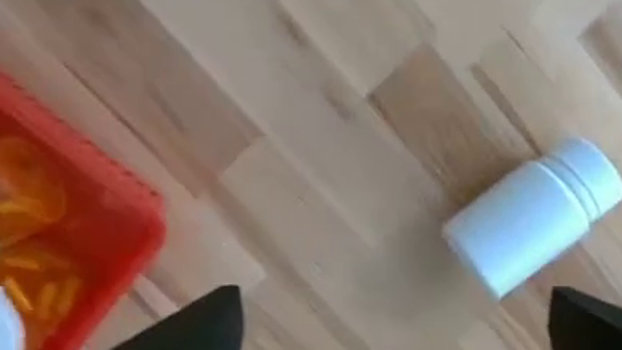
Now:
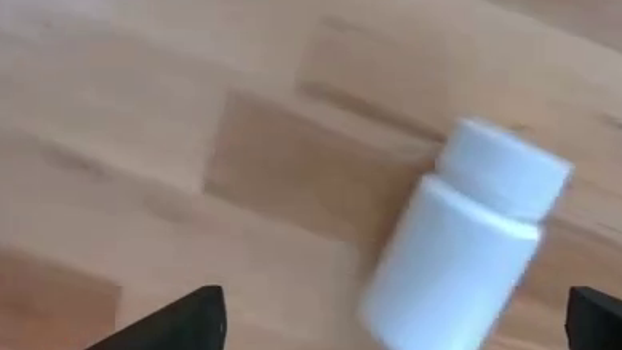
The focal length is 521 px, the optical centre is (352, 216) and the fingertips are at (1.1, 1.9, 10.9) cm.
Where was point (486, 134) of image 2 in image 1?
[593, 149]
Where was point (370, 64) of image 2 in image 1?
[521, 77]
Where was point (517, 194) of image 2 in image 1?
[597, 191]
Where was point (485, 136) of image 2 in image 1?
[591, 149]
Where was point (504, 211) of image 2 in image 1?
[582, 201]
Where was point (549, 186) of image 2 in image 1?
[613, 199]
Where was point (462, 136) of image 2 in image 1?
[574, 145]
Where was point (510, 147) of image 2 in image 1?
[605, 162]
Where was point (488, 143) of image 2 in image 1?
[592, 153]
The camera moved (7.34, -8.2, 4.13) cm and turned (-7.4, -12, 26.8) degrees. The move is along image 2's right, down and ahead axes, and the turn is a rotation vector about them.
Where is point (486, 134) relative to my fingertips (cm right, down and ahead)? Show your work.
In image 1: (593, 149)
Lens distortion: small
Without the rotation = (593, 149) rotated by (7.4, 12, -26.8) degrees = (666, -80)
Parallax in y = -80 - 134 = -214 px
Pixels from centre = -80 - 216 = -296 px
Depth = (focal length × move down - pixels from centre × move ahead) / parallax = (521 × (-8.2) - (-296) × 4.13) / (-214) = (-4272.2 - (-1222.48)) / (-214) = -3049.72 / (-214) = 14.3 cm
Right of the camera = (x - centre x) × depth / focal length = (486 - 352) × 14.3 / 521 = 3.7 cm
Down from the camera = (y - centre y) × depth / focal length = (134 - 216) × 14.3 / 521 = -2.3 cm
Offset = (right, down, depth) - fingertips = (3.7, -2.3, 14.3) - (1.1, 1.9, 10.9) = (2.6, -4.2, 3.4) cm
Between the fingers? no
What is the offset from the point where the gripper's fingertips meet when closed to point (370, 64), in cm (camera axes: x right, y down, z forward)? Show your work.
In image 1: (521, 77)
Lens distortion: small
Without the rotation = (521, 77) rotated by (7.4, 12, -26.8) degrees = (549, -110)
Parallax in x = 549 - 370 = 179 px
Pixels from centre = 549 - 352 = 197 px
Depth = (focal length × move right - pixels from centre × move ahead) / parallax = (521 × 7.34 - 197 × 4.13) / 179 = (3824.14 - 813.61) / 179 = 3010.53 / 179 = 16.8 cm
Right of the camera = (x - centre x) × depth / focal length = (370 - 352) × 16.8 / 521 = 0.6 cm
Down from the camera = (y - centre y) × depth / focal length = (64 - 216) × 16.8 / 521 = -4.9 cm
Offset = (right, down, depth) - fingertips = (0.6, -4.9, 16.8) - (1.1, 1.9, 10.9) = (-0.5, -6.8, 5.9) cm
Between the fingers? no
